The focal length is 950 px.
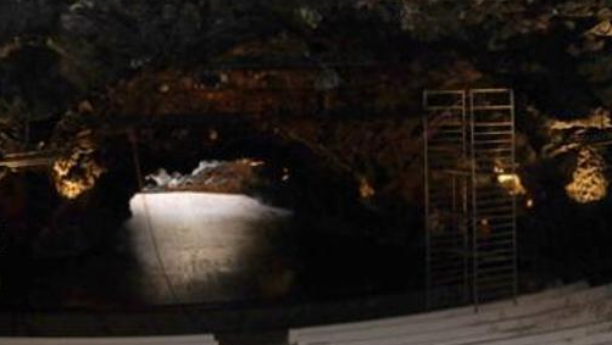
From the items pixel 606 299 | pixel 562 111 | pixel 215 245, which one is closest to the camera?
pixel 606 299

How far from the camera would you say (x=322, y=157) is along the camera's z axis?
17260 millimetres

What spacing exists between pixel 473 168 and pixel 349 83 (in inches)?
124

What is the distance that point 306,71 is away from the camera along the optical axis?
511 inches

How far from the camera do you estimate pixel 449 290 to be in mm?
13134

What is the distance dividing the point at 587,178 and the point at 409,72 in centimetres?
284

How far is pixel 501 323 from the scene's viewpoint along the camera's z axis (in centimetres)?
932

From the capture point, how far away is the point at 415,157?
15237 millimetres

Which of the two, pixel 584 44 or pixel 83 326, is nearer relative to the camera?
pixel 584 44

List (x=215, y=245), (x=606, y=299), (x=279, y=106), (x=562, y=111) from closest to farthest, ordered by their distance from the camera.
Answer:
(x=606, y=299) < (x=562, y=111) < (x=279, y=106) < (x=215, y=245)

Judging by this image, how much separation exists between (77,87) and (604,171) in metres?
6.53

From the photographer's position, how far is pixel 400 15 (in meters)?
10.0

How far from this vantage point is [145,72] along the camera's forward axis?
41.2ft

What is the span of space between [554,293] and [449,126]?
387cm

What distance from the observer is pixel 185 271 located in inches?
606

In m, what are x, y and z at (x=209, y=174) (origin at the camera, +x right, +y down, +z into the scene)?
(-2.62, 0.07, 25.82)

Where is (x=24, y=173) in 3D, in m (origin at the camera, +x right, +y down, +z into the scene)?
(-4.44, 0.02, 15.17)

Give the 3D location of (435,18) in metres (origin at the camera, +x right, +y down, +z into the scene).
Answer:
(1.38, -1.63, 10.09)

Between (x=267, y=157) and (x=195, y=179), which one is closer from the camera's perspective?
(x=267, y=157)

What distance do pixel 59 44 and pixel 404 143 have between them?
716 cm

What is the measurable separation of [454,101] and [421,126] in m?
1.35

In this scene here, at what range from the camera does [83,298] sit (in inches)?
529

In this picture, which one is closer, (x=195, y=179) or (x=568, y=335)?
(x=568, y=335)
